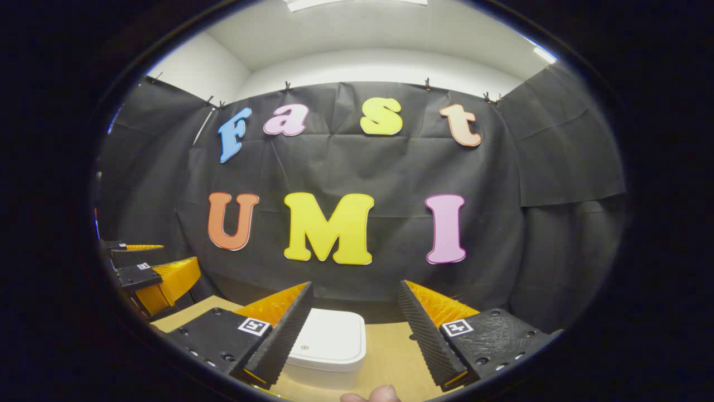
Point column 304, row 90 is how far from the camera (millimetres)? No need to be exact. approx. 770 mm
Point column 356, row 257 — depth (millimetres)? No need to be exact. approx. 630 mm
How far does point column 390, row 191 lie from the point of view of this shot (millimetres)? No need to be exact. approx. 671 mm
how far point column 405, row 238 from point column 275, row 92
Answer in millimetres. No need to be exact. approx. 1158 mm
Which lies at a shorter distance from the camera: point column 413, row 248 or point column 275, row 92? point column 413, row 248
I'd like the distance from the camera to point column 405, row 238. Answer in millimetres. No need to be exact. approx. 632 mm
What's the camera depth reading for point column 384, row 191 (millimetres)? No need to be exact. approx. 672 mm
